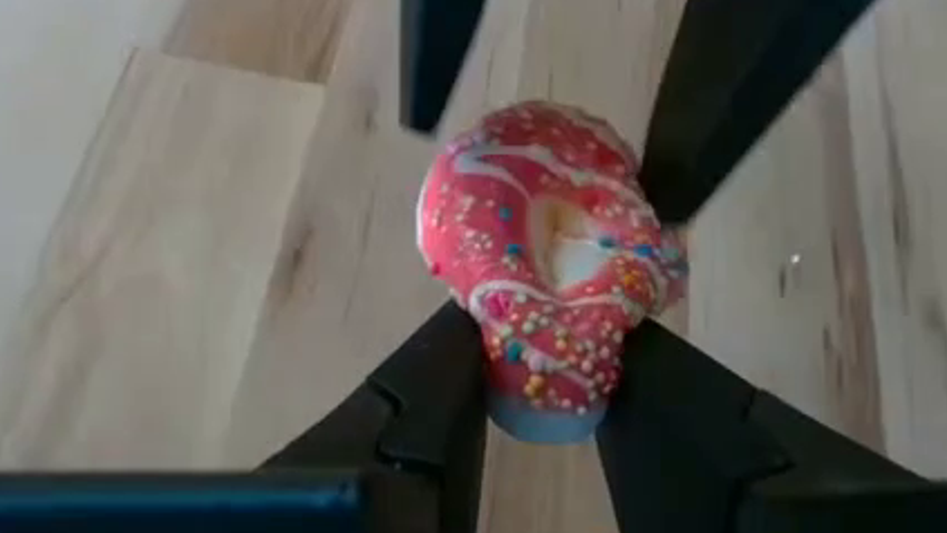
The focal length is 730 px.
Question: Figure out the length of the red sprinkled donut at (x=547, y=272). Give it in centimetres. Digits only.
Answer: 3.9

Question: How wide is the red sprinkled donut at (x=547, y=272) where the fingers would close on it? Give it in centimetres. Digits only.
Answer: 2.8

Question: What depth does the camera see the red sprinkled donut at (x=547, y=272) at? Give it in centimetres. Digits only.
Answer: 8.7

